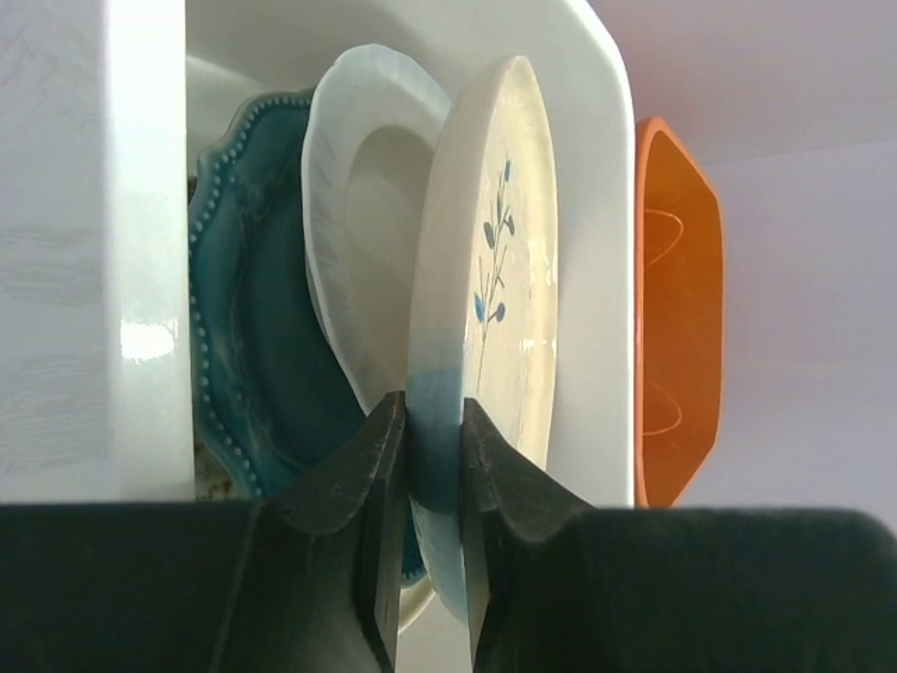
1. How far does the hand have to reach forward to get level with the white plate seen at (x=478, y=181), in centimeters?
2.5 centimeters
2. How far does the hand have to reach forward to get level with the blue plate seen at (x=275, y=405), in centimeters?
2.0 centimeters
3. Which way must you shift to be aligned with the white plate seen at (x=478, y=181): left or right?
right
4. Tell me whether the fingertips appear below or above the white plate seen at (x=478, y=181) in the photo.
below
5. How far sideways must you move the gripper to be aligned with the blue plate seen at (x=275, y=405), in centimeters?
5.4 centimeters left
